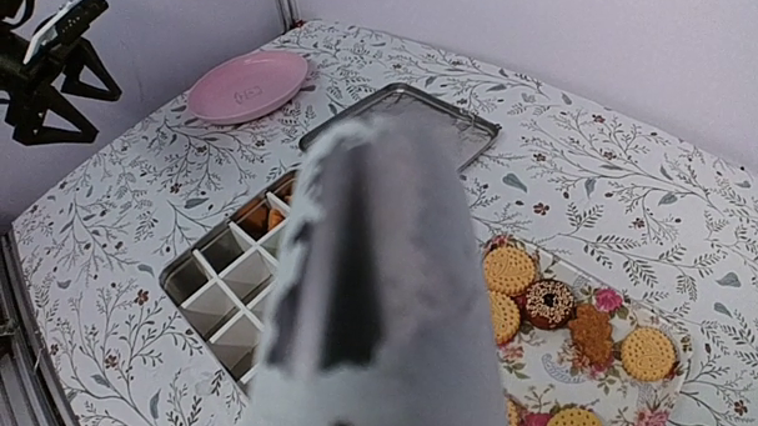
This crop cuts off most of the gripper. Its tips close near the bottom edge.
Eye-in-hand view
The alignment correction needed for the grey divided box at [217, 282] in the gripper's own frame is 15.2 cm left and 10.9 cm down.
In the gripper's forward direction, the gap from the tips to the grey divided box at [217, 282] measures 20.7 cm.
